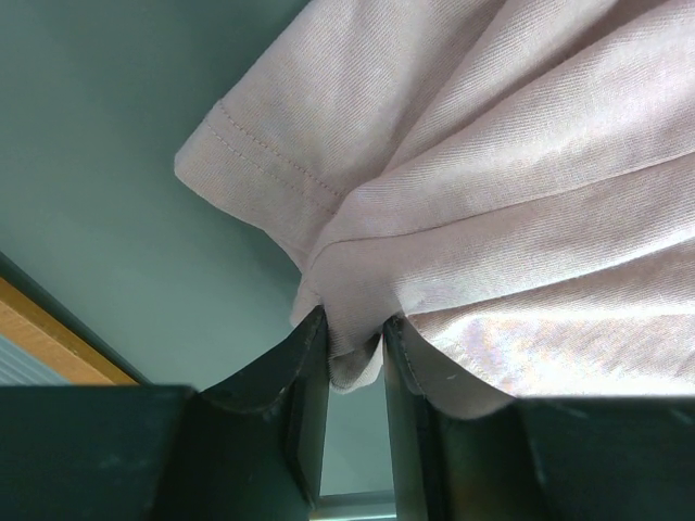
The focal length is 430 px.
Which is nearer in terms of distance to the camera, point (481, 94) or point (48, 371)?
point (481, 94)

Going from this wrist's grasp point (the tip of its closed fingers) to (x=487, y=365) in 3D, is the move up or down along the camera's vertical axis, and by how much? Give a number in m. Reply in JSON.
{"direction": "down", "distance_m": 0.026}

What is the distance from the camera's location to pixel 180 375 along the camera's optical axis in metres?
0.223

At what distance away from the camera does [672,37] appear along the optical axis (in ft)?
0.315

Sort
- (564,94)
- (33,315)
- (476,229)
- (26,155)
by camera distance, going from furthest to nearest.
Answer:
(33,315), (26,155), (476,229), (564,94)

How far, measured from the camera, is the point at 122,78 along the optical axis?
125mm

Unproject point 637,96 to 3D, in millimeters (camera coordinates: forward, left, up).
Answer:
(105, -71, 41)

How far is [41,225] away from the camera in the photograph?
0.166 meters

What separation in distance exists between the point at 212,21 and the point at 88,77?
0.045m

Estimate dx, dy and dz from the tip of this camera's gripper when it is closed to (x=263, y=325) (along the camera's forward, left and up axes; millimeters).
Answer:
(42, 41, -10)

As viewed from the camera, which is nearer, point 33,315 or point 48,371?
point 33,315

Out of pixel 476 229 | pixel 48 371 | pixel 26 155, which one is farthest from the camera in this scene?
pixel 48 371

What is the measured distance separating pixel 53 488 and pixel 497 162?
114 millimetres

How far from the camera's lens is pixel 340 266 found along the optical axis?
0.134 metres

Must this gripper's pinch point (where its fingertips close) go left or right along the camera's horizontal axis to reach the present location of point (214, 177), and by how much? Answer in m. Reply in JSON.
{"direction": "left", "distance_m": 0.043}

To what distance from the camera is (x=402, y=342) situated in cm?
10.5

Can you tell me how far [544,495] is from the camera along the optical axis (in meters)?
0.029

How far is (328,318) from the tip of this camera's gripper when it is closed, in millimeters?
13

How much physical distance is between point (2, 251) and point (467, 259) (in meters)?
0.190

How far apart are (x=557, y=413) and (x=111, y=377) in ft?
0.747

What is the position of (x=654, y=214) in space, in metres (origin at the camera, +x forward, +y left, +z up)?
(0.115, -0.083, 0.013)

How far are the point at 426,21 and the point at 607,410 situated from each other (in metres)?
0.100

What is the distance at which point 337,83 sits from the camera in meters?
0.113

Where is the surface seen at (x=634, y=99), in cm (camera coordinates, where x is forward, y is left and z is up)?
(10.5, -7.1, 4.1)

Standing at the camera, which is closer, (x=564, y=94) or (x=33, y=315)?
(x=564, y=94)

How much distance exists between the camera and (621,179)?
118mm

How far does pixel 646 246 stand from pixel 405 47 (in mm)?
87
